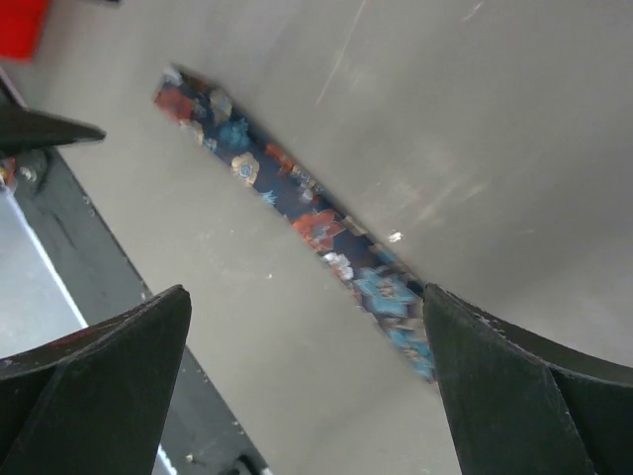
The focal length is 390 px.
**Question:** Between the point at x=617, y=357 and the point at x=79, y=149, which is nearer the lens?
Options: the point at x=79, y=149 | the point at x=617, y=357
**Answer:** the point at x=617, y=357

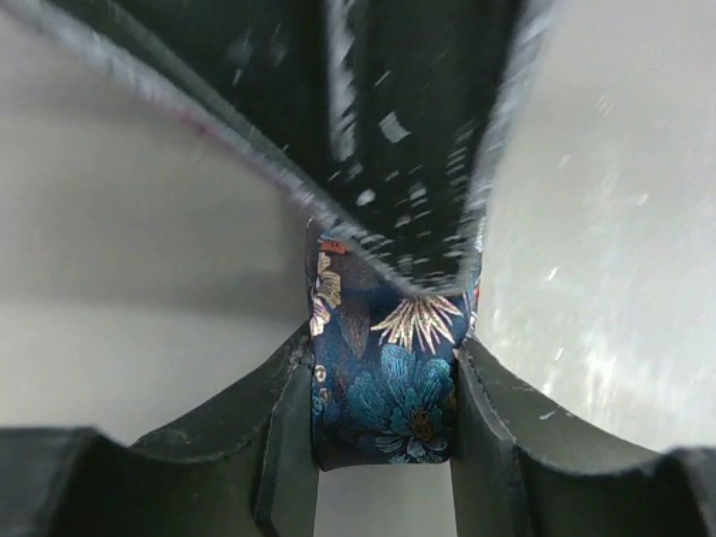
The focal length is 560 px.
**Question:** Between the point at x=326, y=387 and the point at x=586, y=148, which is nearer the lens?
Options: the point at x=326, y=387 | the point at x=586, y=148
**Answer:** the point at x=326, y=387

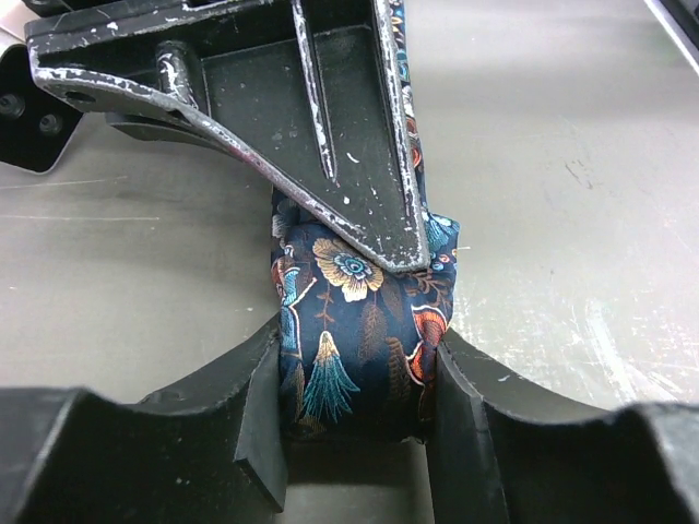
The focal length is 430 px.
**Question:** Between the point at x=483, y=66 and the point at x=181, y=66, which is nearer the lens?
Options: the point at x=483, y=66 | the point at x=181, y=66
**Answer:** the point at x=181, y=66

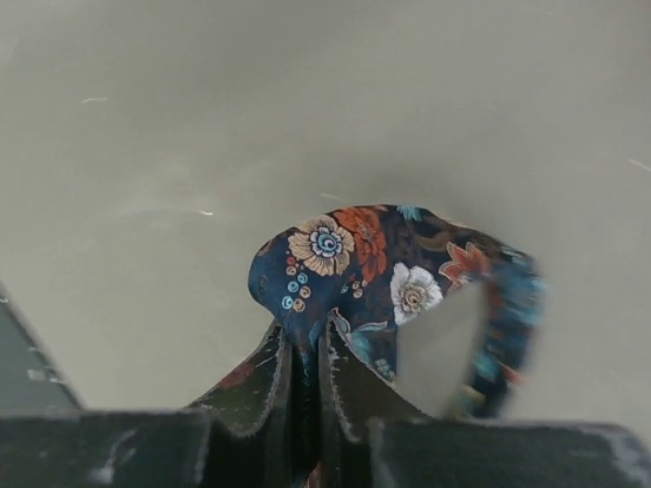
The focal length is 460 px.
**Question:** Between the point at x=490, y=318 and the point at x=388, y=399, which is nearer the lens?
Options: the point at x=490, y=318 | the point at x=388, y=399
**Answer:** the point at x=388, y=399

